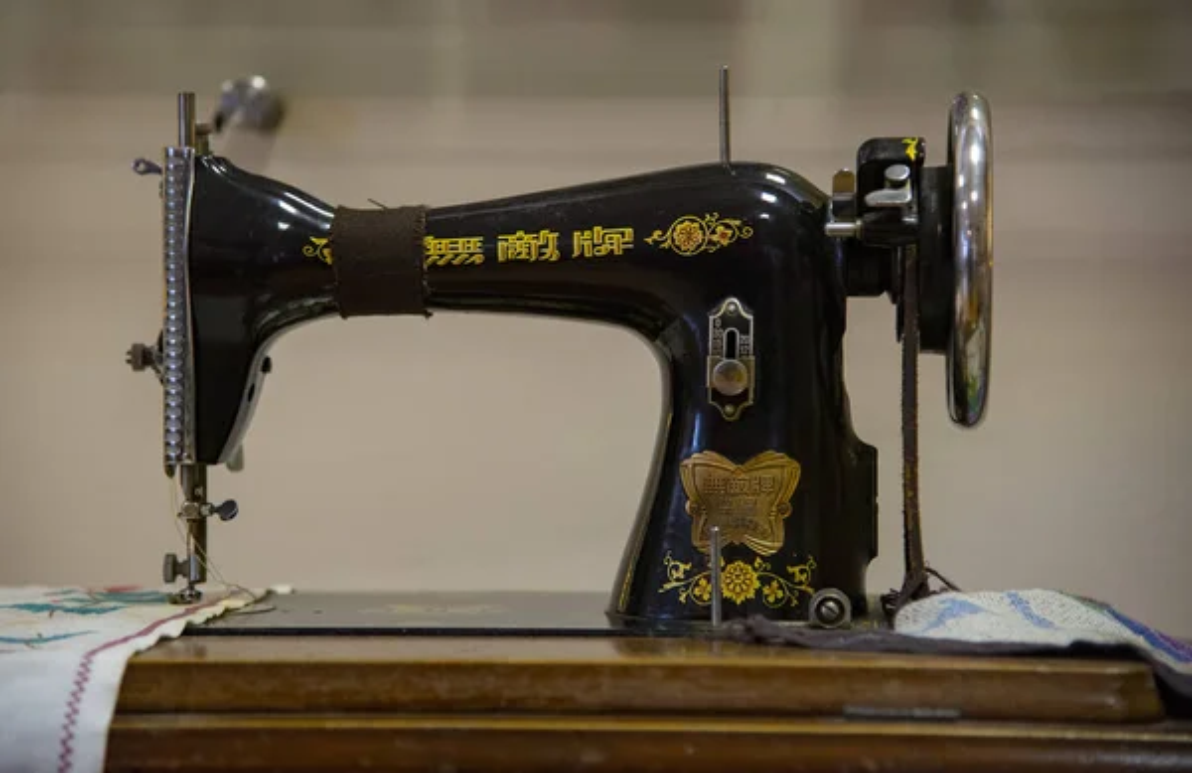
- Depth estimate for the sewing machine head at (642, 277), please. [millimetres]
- 836 mm
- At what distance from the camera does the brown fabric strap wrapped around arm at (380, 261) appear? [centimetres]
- 84.5 cm
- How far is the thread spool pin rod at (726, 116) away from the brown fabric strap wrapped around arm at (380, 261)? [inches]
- 6.5 in
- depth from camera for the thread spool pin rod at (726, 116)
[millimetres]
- 876 mm
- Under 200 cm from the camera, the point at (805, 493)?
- yes
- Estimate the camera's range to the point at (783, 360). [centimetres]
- 82.2 cm
